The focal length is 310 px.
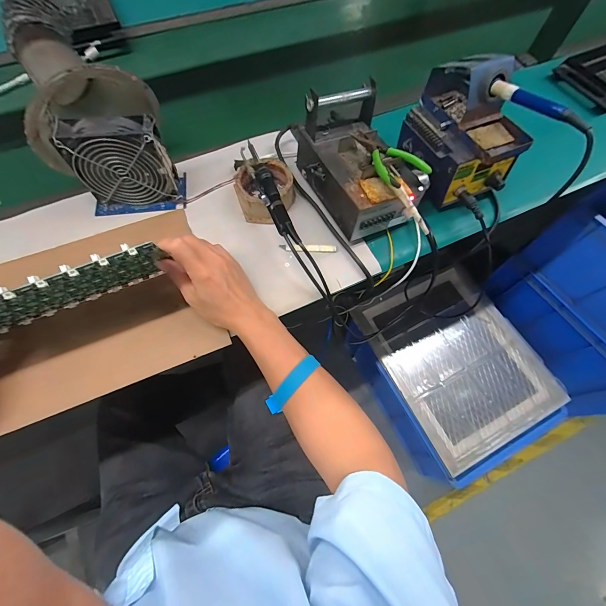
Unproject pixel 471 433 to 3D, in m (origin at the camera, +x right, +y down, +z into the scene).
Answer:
(0.450, 0.347, 0.835)

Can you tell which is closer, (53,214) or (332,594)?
(332,594)

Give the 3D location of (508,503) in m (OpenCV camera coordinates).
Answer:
(0.752, 0.733, 1.146)

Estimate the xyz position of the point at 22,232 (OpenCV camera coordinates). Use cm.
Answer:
(-42.1, -10.6, 47.0)

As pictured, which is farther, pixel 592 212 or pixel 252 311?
pixel 592 212

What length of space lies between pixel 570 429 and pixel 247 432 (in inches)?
43.59

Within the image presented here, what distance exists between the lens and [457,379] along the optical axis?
2.824ft

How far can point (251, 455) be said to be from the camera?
1.661ft

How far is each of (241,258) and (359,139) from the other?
0.773 feet

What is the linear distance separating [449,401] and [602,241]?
0.51 metres

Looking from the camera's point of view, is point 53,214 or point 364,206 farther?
point 53,214

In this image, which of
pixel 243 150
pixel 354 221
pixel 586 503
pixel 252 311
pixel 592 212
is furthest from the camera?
pixel 586 503

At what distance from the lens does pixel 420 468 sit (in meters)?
0.97

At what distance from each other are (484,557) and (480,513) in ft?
0.48

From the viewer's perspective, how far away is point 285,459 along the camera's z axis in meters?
0.49

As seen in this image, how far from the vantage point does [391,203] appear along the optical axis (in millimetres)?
417

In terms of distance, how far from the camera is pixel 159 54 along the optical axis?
67.9 cm

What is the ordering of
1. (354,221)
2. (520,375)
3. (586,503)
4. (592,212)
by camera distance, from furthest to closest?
(586,503) → (520,375) → (592,212) → (354,221)

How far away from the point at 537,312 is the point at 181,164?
1024mm

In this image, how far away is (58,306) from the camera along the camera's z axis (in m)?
0.39

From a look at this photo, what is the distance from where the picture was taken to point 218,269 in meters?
0.36

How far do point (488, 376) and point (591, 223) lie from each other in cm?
43.6

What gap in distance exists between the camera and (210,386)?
0.62 m
